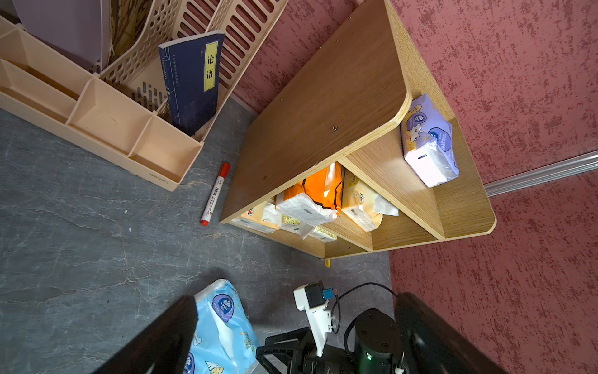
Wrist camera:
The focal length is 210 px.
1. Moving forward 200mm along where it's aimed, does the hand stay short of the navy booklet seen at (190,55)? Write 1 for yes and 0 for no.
1
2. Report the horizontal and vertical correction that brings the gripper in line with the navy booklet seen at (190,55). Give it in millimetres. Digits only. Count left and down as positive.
(177, -111)
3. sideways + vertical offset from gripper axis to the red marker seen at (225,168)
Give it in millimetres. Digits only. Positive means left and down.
(164, 97)
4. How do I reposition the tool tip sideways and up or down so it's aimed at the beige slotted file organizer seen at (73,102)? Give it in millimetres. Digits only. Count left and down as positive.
(318, -53)
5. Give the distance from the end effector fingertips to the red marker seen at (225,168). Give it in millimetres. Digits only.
430
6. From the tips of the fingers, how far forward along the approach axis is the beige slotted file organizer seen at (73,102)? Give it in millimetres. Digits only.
254
